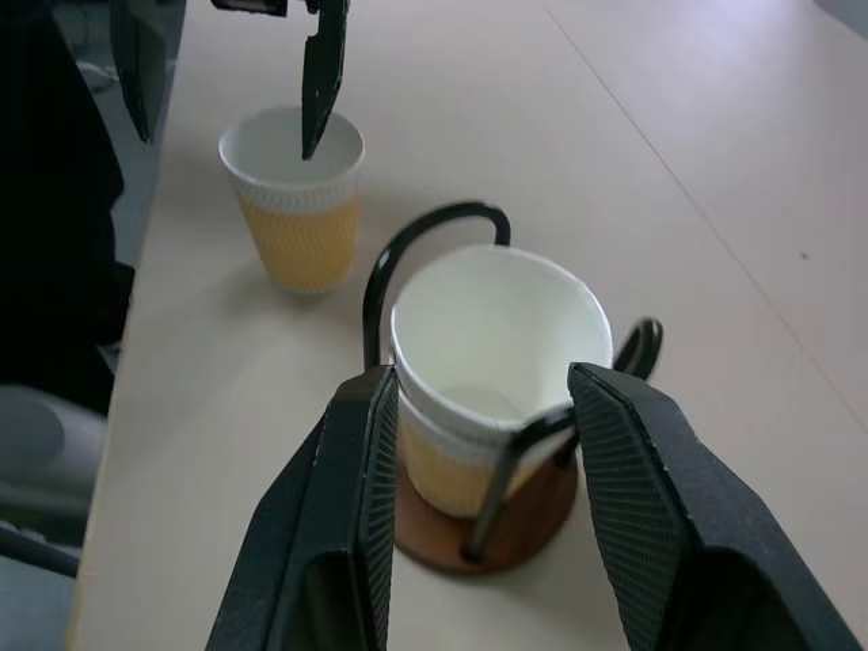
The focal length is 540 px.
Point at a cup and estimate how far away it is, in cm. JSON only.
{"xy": [300, 204], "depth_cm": 25.6}
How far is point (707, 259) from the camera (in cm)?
37.0
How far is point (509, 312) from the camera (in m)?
0.21
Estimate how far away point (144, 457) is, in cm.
25.2
